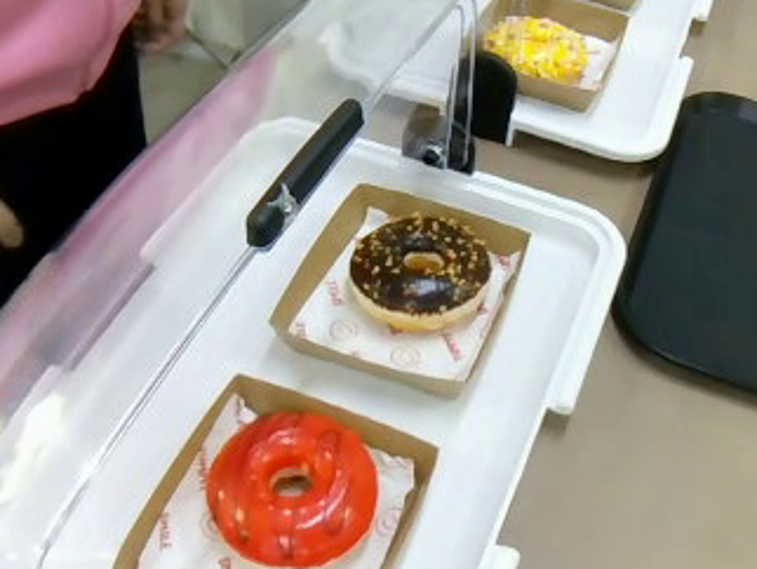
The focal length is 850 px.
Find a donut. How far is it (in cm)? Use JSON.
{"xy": [292, 485], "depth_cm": 45.7}
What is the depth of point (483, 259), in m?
0.568
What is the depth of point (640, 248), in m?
0.632
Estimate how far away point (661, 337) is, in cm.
58.7
